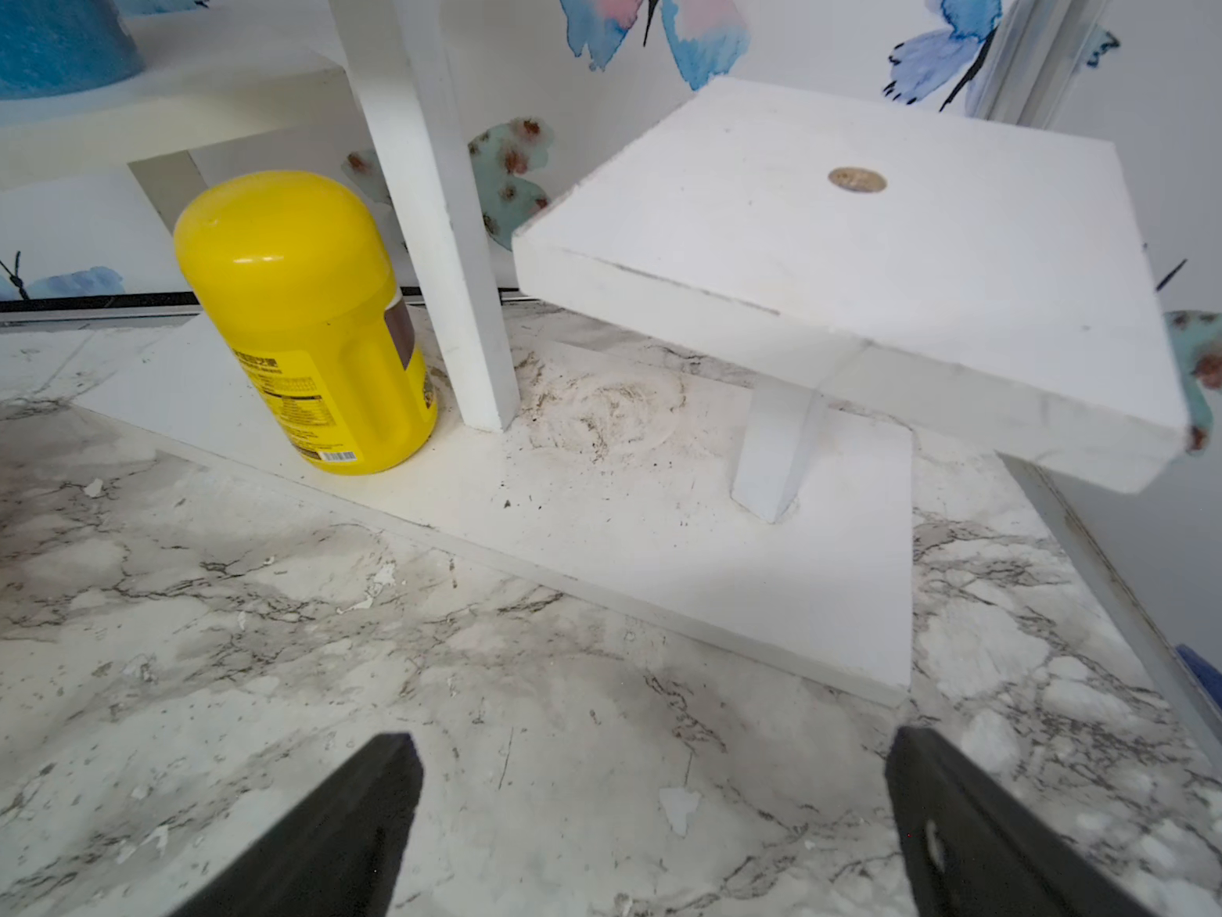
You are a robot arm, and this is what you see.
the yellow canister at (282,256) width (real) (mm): 71
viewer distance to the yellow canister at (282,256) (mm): 194
